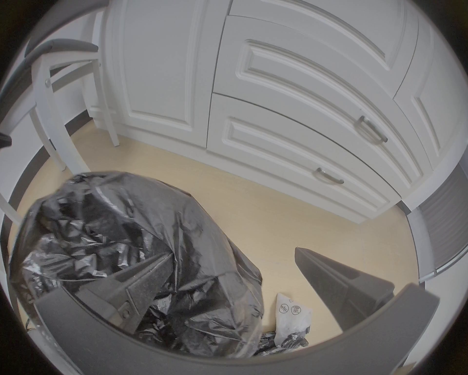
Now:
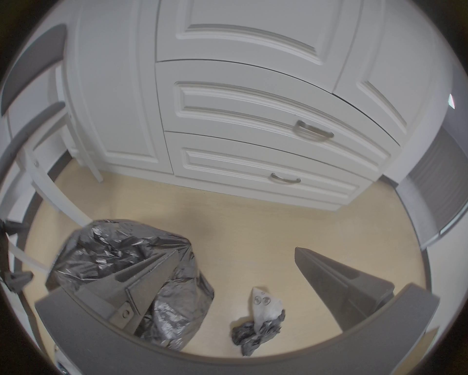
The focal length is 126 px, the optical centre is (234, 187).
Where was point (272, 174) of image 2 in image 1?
[318, 169]
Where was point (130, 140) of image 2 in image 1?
[165, 98]
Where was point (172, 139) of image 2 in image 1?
[220, 104]
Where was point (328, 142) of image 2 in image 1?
[380, 147]
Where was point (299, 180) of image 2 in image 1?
[342, 182]
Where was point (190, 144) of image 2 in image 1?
[240, 114]
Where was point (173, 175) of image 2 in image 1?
[204, 150]
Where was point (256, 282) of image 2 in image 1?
[282, 287]
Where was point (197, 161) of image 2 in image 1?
[240, 137]
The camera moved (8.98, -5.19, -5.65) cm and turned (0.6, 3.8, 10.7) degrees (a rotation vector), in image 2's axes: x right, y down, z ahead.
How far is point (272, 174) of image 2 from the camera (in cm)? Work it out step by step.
Same point in image 1: (318, 169)
Lens distortion: too large to triangulate
Depth: about 40.3 cm
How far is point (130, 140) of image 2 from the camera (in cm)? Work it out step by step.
Same point in image 1: (165, 98)
Lens distortion: too large to triangulate
Depth: about 34.1 cm
